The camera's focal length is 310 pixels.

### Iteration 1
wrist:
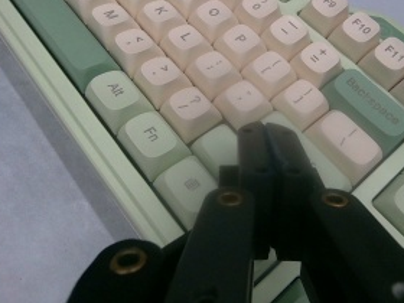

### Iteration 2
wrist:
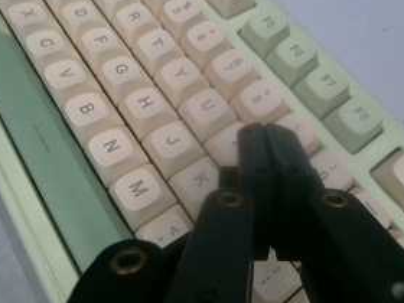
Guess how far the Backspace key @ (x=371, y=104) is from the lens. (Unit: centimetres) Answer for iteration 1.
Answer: ~12.3cm.
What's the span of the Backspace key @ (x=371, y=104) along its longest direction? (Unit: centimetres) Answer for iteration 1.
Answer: ~3.4cm.
